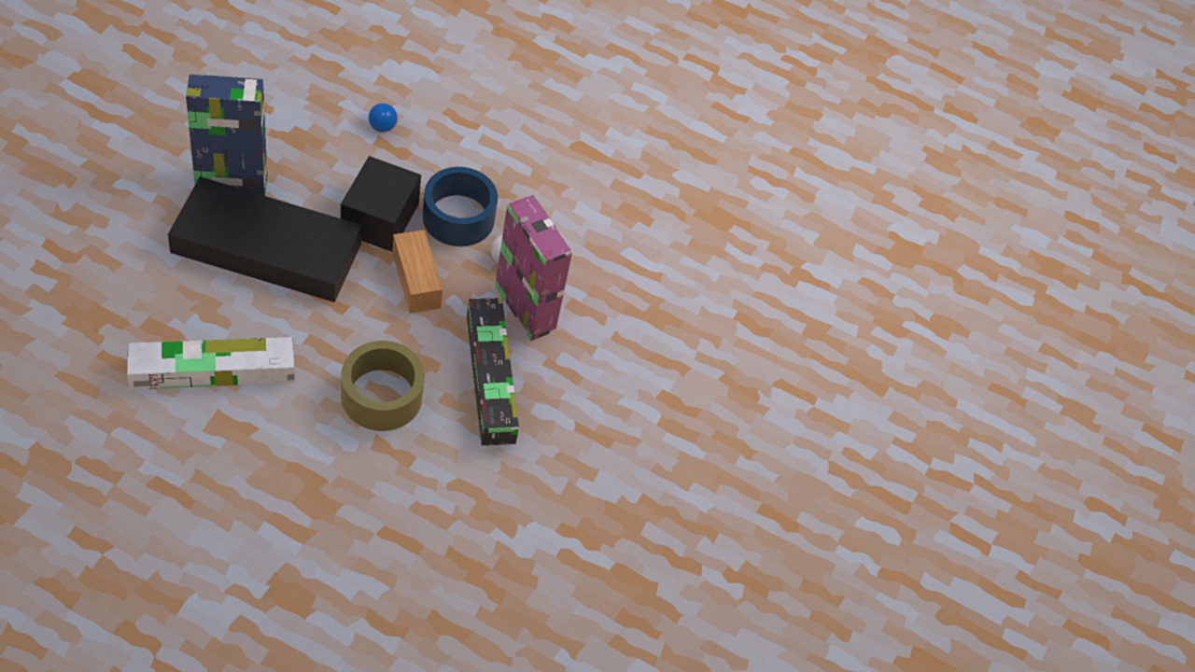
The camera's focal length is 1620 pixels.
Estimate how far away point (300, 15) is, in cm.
230.5
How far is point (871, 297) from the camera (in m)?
2.160
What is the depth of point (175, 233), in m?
2.011
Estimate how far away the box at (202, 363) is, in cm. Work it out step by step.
Real size: about 19.3 cm
Edges: (127, 366), (294, 360)
Size in the image = sqrt((294 - 127)^2 + (366 - 360)^2) = 167 px
Depth = focal length * real size / size in the image = 1620 * 19.3 / 167 = 187.2 cm
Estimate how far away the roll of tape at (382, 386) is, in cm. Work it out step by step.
Real size: about 10.9 cm
Edges: (382, 341), (382, 430)
Size in the image = 430 - 341 = 89 px
Depth = focal length * real size / size in the image = 1620 * 10.9 / 89 = 198.4 cm
